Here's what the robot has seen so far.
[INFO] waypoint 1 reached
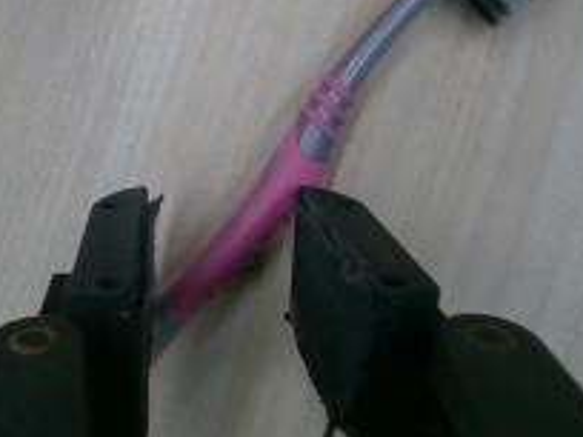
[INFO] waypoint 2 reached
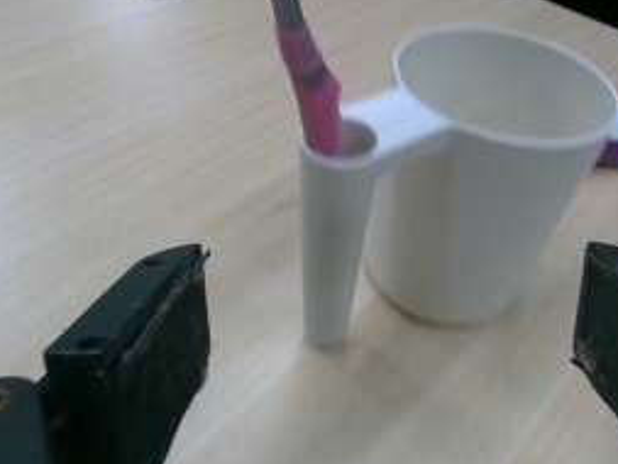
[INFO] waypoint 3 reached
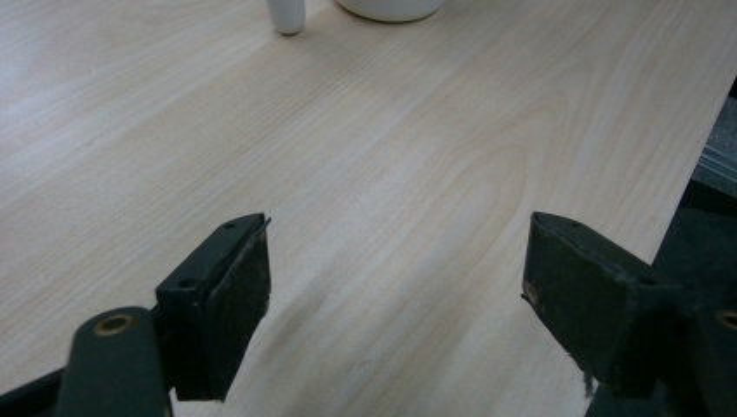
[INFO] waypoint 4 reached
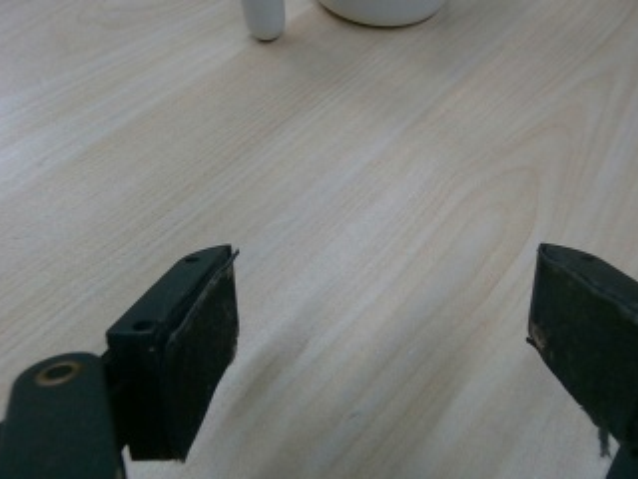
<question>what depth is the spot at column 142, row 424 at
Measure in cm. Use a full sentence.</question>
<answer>The camera is separated from the spot at column 142, row 424 by 6.8 centimetres.</answer>
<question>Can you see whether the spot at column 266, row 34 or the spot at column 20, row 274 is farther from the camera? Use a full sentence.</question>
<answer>Of the spot at column 266, row 34 and the spot at column 20, row 274, the camera is farther from the spot at column 266, row 34.</answer>
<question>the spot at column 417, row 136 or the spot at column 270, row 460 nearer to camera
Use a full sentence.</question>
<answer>Looking at the spot at column 417, row 136 and the spot at column 270, row 460, the camera sits closer to the spot at column 270, row 460.</answer>
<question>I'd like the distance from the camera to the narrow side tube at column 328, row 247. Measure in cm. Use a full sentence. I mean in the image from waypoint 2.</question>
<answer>From where the picture was taken, the narrow side tube at column 328, row 247 is about 16.3 centimetres away.</answer>
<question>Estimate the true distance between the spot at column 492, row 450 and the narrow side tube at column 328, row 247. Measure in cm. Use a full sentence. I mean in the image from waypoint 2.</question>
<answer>The narrow side tube at column 328, row 247 lies at a distance from the spot at column 492, row 450 of about 9.6 centimetres.</answer>
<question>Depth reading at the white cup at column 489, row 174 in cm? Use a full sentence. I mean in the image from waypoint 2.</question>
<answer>By my estimate, the white cup at column 489, row 174 is 15.6 centimetres from the camera.</answer>
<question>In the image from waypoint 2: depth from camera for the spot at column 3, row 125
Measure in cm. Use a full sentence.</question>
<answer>The z-distance from the camera to the spot at column 3, row 125 is 30.1 centimetres.</answer>
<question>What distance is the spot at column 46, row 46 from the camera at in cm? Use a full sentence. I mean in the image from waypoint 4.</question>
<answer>The distance from the camera to the spot at column 46, row 46 is 19.4 centimetres.</answer>
